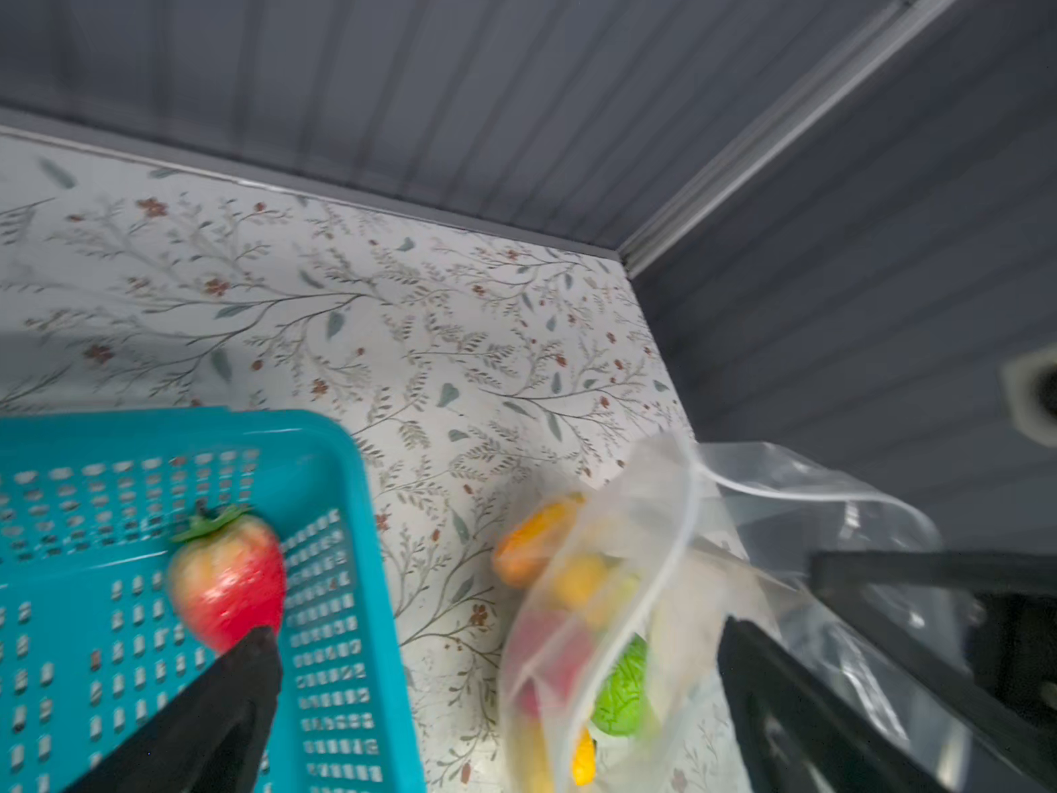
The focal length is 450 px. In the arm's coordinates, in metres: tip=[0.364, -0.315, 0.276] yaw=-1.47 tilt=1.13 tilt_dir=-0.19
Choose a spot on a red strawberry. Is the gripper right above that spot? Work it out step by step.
Red strawberry: pixel (229, 567)
Going straight down, the gripper lands at: (272, 693)
Gap right in the image ~ -0.044 m
Gap up in the image ~ 0.052 m
Image right, in the arm's axes = (cos(yaw), sin(yaw)) = (cos(-1.47), sin(-1.47)) = (0.101, -0.995)
Image up, in the arm's axes = (-sin(yaw), cos(yaw)) = (0.995, 0.101)
Move = gap right * image right + gap up * image up = -0.044 * (0.101, -0.995) + 0.052 * (0.995, 0.101) = (0.047, 0.049) m
Target = tip + move = (0.364, -0.315) + (0.047, 0.049) = (0.411, -0.266) m
Length of the move = sqrt(0.047**2 + 0.049**2) = 0.068 m
Lined up (within 0.02 m)? 0.068 >= 0.02, so no
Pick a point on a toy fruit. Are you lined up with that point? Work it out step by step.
Toy fruit: pixel (525, 550)
Going straight down, the gripper lands at: (272, 693)
Gap right in the image ~ 0.150 m
Gap up in the image ~ 0.086 m
Image right, in the arm's axes = (cos(yaw), sin(yaw)) = (cos(-1.47), sin(-1.47)) = (0.101, -0.995)
Image up, in the arm's axes = (-sin(yaw), cos(yaw)) = (0.995, 0.101)
Move = gap right * image right + gap up * image up = 0.150 * (0.101, -0.995) + 0.086 * (0.995, 0.101) = (0.101, -0.141) m
Target = tip + move = (0.364, -0.315) + (0.101, -0.141) = (0.465, -0.456) m
Length of the move = sqrt(0.101**2 + (-0.141)**2) = 0.173 m
Lined up (within 0.02 m)? 0.173 >= 0.02, so no
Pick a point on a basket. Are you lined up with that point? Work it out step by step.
Basket: pixel (24, 646)
Going straight down, the gripper lands at: (272, 693)
Gap right in the image ~ -0.121 m
Gap up in the image ~ 0.017 m
Image right, in the arm's axes = (cos(yaw), sin(yaw)) = (cos(-1.47), sin(-1.47)) = (0.101, -0.995)
Image up, in the arm's axes = (-sin(yaw), cos(yaw)) = (0.995, 0.101)
Move = gap right * image right + gap up * image up = -0.121 * (0.101, -0.995) + 0.017 * (0.995, 0.101) = (0.005, 0.122) m
Target = tip + move = (0.364, -0.315) + (0.005, 0.122) = (0.369, -0.193) m
Length of the move = sqrt(0.005**2 + 0.122**2) = 0.122 m
Lined up (within 0.02 m)? 0.122 >= 0.02, so no
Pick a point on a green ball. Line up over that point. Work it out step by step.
Green ball: pixel (619, 704)
Going straight down, the gripper lands at: (272, 693)
Gap right in the image ~ 0.235 m
Gap up in the image ~ -0.007 m
Image right, in the arm's axes = (cos(yaw), sin(yaw)) = (cos(-1.47), sin(-1.47)) = (0.101, -0.995)
Image up, in the arm's axes = (-sin(yaw), cos(yaw)) = (0.995, 0.101)
Move = gap right * image right + gap up * image up = 0.235 * (0.101, -0.995) + (-0.007) * (0.995, 0.101) = (0.017, -0.235) m
Target = tip + move = (0.364, -0.315) + (0.017, -0.235) = (0.381, -0.550) m
Length of the move = sqrt(0.017**2 + (-0.235)**2) = 0.236 m
Lined up to begin with (within 0.02 m)? 0.236 >= 0.02, so no
